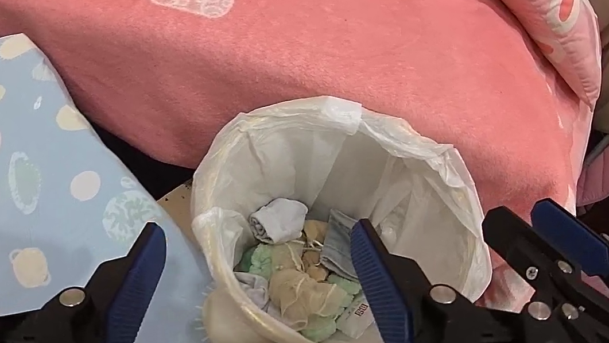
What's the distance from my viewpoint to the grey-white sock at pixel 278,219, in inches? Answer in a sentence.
The camera is separated from the grey-white sock at pixel 278,219 by 16.8 in.
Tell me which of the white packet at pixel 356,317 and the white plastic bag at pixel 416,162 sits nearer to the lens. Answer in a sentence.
From the camera's viewpoint, the closer of the white packet at pixel 356,317 and the white plastic bag at pixel 416,162 is the white plastic bag.
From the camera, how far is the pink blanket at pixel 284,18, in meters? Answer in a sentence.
The camera is separated from the pink blanket at pixel 284,18 by 0.403 m.
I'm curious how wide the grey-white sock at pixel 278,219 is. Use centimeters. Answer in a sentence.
To fit around the grey-white sock at pixel 278,219, the fingers should spread 7.5 cm.
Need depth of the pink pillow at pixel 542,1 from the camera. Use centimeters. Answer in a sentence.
The range from the camera to the pink pillow at pixel 542,1 is 42.2 cm.
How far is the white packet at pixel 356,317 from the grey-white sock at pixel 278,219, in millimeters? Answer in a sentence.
Taking depth into account, the white packet at pixel 356,317 and the grey-white sock at pixel 278,219 are 163 mm apart.
